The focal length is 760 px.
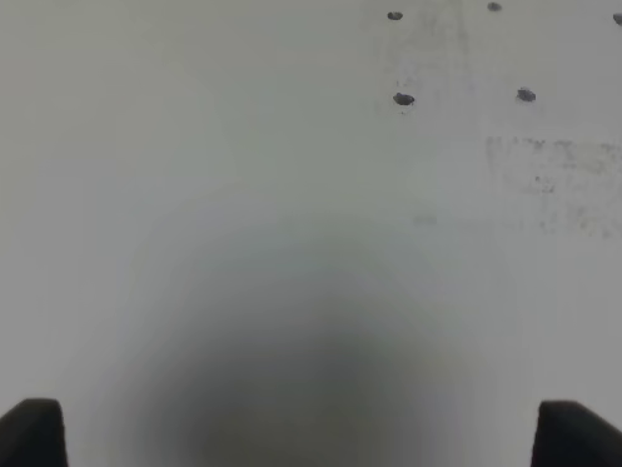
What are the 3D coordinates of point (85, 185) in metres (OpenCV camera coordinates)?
(-0.113, -0.024, 0.377)

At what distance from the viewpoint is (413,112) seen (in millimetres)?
417

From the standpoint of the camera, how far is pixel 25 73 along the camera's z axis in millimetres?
414

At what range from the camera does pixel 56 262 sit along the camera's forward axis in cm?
35.3

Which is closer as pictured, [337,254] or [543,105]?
[337,254]

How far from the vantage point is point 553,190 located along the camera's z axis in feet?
1.29

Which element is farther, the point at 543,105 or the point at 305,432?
the point at 543,105

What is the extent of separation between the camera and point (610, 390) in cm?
33.7

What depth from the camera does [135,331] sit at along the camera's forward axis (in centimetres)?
33.7

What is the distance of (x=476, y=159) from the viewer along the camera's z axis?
0.40 m

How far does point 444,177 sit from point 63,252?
7.61 inches

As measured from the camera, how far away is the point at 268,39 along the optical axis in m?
0.44

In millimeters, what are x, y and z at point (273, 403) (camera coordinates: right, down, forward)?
(-16, 72, 323)

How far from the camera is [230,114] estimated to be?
1.339ft

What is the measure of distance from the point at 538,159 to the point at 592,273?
0.226 ft

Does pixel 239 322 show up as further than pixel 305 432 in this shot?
Yes

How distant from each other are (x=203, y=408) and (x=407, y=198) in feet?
0.48

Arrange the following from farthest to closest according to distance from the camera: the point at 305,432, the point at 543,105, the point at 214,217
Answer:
the point at 543,105, the point at 214,217, the point at 305,432

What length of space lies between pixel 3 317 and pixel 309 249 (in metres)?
0.14

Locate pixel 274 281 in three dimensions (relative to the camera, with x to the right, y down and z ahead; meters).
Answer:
(-0.017, 0.022, 0.355)

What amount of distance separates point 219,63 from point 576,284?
22.2 cm

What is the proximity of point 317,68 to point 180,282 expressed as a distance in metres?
0.15

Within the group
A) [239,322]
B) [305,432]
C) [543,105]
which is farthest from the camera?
[543,105]
